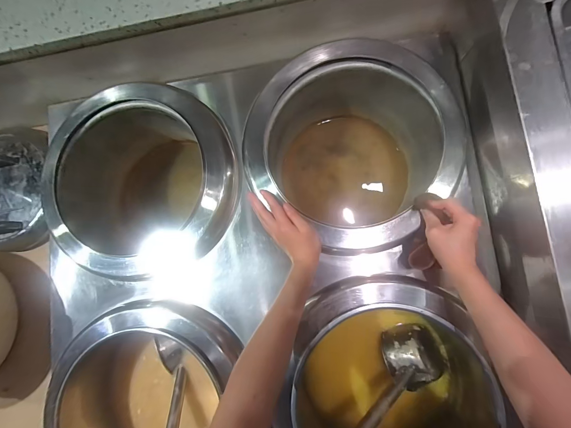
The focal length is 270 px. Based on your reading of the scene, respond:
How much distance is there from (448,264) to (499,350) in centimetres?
10.6

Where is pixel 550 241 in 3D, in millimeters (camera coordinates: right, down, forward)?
(311, 33, 321)

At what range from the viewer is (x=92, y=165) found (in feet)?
1.852

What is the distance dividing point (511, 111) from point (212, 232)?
0.466 meters

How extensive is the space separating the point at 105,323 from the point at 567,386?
641 mm

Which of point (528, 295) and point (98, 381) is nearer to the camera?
point (528, 295)

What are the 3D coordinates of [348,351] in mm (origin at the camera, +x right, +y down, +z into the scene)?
(123, 267, 532)

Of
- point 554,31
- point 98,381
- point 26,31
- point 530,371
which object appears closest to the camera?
point 530,371

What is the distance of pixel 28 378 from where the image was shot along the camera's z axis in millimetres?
616

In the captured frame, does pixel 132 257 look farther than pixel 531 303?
Yes

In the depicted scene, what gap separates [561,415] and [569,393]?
0.024m

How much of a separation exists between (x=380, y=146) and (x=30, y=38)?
0.651 m

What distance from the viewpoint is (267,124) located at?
0.467m

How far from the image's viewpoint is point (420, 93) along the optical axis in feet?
1.471

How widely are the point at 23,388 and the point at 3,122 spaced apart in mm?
597

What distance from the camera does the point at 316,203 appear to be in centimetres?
64.4

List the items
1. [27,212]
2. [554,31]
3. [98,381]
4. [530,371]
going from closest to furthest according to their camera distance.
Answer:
1. [530,371]
2. [554,31]
3. [98,381]
4. [27,212]

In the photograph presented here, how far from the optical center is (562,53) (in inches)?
13.32

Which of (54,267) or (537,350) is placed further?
(54,267)

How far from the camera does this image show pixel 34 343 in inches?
24.36

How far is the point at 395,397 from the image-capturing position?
442mm

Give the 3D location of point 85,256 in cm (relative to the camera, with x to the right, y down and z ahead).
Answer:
(-36.0, 7.6, 49.4)

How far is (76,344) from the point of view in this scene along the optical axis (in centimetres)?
47.0
